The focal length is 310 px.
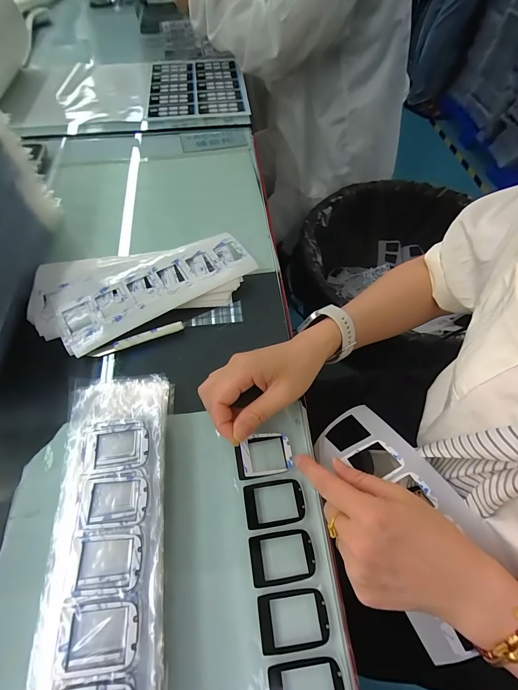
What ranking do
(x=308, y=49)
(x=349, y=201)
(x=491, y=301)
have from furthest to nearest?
(x=349, y=201) > (x=308, y=49) > (x=491, y=301)

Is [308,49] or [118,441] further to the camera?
[308,49]

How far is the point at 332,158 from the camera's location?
860 mm

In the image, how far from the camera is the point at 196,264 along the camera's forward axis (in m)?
0.392

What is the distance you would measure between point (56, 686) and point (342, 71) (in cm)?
106.3

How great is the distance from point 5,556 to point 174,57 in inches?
40.55

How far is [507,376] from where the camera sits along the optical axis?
8.52 inches

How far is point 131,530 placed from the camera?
226 millimetres

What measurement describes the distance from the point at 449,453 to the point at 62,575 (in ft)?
0.992

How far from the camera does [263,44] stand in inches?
27.88

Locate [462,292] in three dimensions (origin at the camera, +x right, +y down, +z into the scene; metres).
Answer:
(0.210, -0.053, 0.328)

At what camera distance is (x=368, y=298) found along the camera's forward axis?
13.96 inches

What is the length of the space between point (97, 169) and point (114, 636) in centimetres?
61.2

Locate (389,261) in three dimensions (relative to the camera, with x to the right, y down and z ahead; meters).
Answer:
(0.418, -0.264, 1.026)

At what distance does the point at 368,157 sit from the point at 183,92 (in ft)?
1.699

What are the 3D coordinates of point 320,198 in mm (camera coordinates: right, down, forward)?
(163, -389, 863)

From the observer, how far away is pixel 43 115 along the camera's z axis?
0.878 metres

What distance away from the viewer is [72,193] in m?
0.491

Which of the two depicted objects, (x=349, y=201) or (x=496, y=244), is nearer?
(x=496, y=244)

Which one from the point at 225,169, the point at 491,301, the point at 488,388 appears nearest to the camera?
the point at 488,388

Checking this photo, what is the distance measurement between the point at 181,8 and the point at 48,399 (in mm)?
1079

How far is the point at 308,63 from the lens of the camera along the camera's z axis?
0.701 meters

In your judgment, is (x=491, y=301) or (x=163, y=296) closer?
(x=491, y=301)
